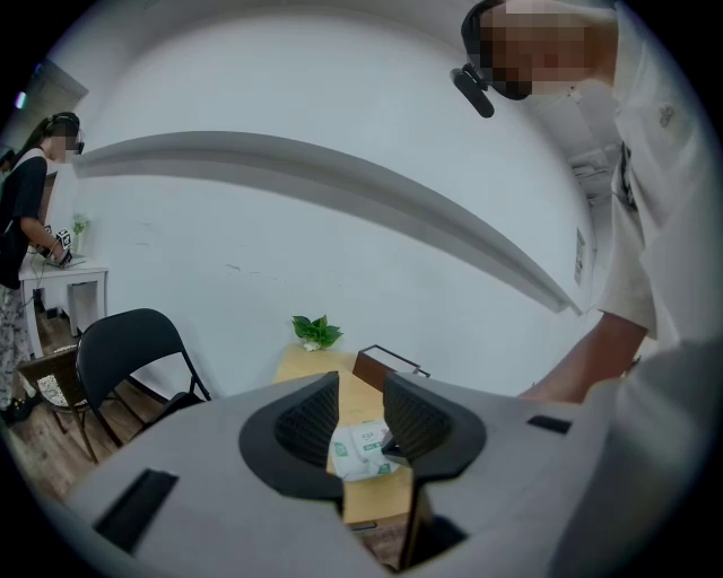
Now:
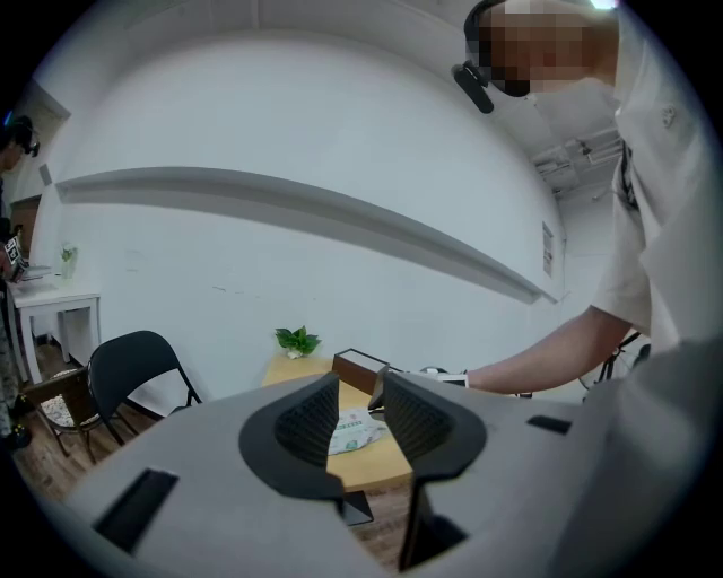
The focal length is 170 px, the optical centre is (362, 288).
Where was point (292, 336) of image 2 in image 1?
[310, 326]
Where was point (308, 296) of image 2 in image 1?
[331, 282]
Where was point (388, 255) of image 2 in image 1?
[421, 242]
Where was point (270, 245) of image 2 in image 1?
[290, 221]
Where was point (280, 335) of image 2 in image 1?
[297, 324]
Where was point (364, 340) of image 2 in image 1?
[388, 335]
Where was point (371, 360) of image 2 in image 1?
[397, 360]
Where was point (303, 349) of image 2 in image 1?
[322, 341]
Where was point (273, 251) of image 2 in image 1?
[294, 228]
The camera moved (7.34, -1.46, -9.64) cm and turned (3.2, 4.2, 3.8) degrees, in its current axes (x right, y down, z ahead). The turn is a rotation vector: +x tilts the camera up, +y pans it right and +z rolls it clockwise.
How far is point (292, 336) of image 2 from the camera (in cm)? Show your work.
Match in image 1: (310, 326)
Lens distortion: small
Corrected for the turn = (310, 326) rotated by (-3.2, -4.2, -3.8) degrees = (298, 341)
Shift in x = 298 - 292 = 6 px, too small to triangulate
Estimated depth: about 74.1 cm
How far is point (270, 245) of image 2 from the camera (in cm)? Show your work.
Match in image 1: (290, 221)
Lens distortion: too large to triangulate
Estimated depth: about 73.7 cm
